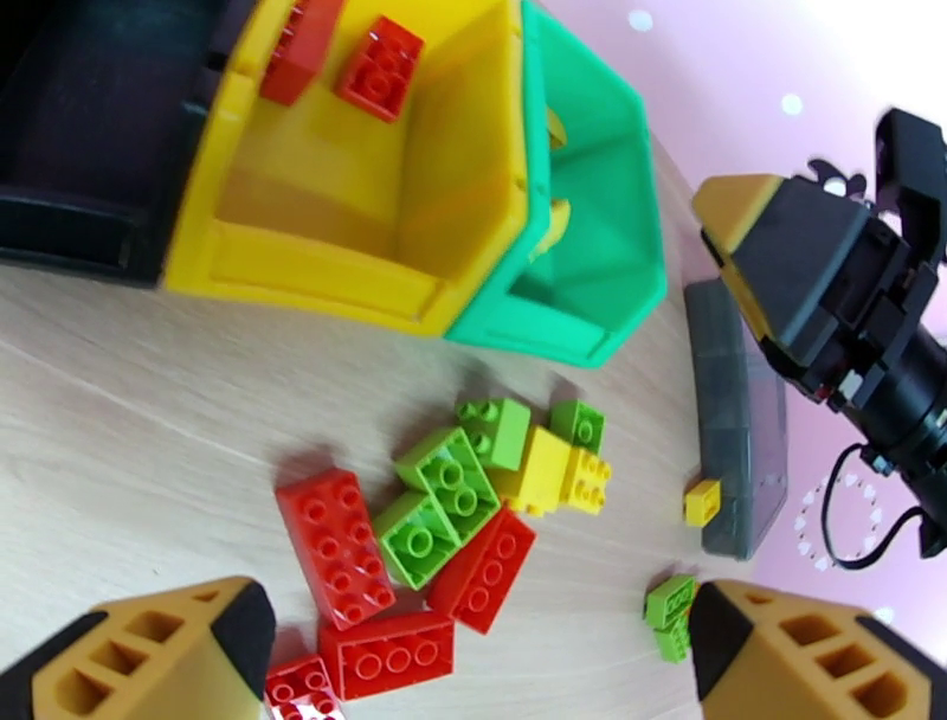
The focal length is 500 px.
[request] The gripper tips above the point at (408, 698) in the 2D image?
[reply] Yes.
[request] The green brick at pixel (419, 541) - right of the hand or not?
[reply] No
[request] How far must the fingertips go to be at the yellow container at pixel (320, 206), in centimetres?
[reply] Roughly 19 centimeters.
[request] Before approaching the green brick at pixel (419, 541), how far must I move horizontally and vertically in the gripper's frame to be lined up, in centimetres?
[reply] The gripper should go 3 centimeters to the left and 8 centimeters down.
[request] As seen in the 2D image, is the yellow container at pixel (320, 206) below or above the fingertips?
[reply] The yellow container at pixel (320, 206) appears above the fingertips in the 2D image.
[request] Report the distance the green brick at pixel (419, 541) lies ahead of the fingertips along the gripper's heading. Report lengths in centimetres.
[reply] About 10 centimeters along the axis.
